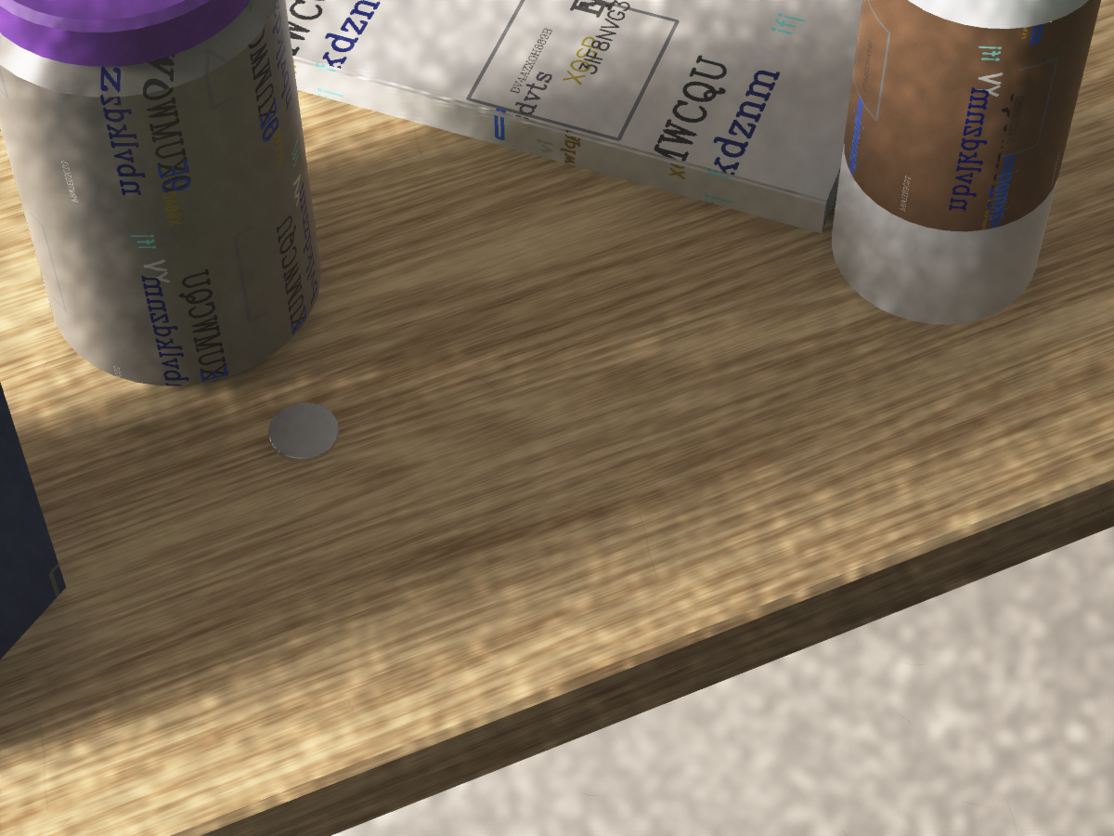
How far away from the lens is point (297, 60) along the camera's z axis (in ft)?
2.346

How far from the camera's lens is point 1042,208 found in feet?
2.118

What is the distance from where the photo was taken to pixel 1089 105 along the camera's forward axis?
2.360ft

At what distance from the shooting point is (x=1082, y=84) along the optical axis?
72.4 centimetres

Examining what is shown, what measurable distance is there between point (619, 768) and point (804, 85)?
0.843 meters

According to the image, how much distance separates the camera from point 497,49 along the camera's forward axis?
28.19 inches

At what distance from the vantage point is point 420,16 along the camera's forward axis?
0.725m

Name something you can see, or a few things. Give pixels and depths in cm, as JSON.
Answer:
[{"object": "coin", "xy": [304, 432], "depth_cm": 64.4}]

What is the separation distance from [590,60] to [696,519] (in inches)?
6.40

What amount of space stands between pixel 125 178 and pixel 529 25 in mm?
183

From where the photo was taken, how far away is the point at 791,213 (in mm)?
687

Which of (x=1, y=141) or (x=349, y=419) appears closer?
(x=349, y=419)

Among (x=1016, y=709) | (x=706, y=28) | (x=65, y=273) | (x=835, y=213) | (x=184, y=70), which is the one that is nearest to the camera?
(x=184, y=70)

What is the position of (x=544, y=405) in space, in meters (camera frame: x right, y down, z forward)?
(-0.003, -0.003, 0.651)

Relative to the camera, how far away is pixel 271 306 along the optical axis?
64.0 cm

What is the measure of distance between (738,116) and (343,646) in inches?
8.14

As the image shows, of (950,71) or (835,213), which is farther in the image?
(835,213)

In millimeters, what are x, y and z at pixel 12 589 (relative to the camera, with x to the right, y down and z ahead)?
(-137, 43, 592)
